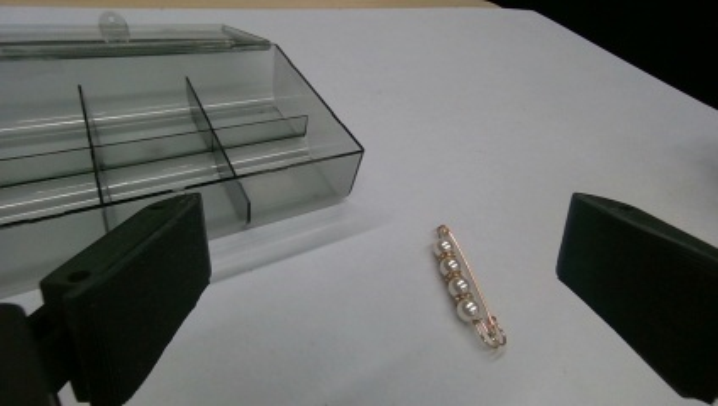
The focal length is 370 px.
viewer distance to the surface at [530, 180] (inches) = 11
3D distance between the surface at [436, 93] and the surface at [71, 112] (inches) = 11
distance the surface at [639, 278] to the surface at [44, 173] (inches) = 10
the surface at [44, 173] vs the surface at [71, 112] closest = surface at [44, 173]
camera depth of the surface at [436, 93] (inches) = 14
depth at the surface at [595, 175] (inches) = 12
